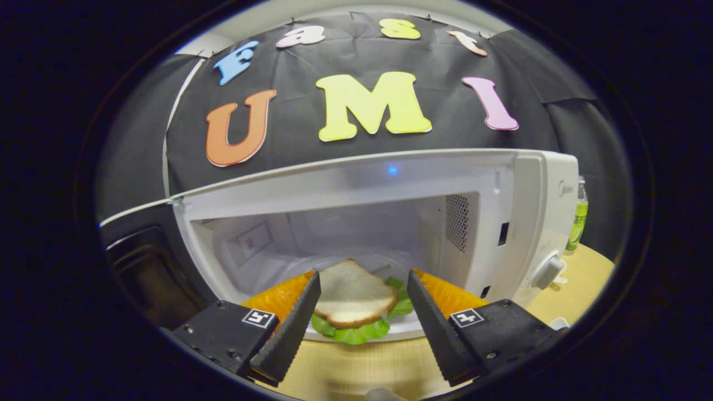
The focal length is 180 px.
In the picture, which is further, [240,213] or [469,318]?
[240,213]

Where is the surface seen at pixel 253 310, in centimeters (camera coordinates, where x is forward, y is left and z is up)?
(6.7, 5.6, -6.4)

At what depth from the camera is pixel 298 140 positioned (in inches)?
18.47

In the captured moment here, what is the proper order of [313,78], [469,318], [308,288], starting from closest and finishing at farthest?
[469,318], [308,288], [313,78]

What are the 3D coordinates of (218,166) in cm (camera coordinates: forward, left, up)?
(47.4, 49.7, 15.8)

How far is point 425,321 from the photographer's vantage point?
0.084m

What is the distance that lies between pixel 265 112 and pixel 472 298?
67.3 cm

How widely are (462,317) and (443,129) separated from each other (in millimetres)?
580

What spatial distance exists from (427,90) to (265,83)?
22.77 inches

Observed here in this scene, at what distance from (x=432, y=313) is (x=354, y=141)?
487 mm

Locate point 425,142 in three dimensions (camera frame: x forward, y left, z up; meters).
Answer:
(0.482, -0.203, 0.215)

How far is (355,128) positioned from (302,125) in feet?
0.529

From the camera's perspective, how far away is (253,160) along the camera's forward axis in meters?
0.474

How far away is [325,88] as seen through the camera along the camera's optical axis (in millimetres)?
451

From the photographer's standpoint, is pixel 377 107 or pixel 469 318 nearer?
pixel 469 318

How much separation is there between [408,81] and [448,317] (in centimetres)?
69.2

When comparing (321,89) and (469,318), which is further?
(321,89)

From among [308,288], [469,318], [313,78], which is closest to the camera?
[469,318]

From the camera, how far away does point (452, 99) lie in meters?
0.461

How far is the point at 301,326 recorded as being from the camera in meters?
0.080

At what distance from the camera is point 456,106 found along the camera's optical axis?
18.21 inches

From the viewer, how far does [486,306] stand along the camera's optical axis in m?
0.063

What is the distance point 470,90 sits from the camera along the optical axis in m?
0.445
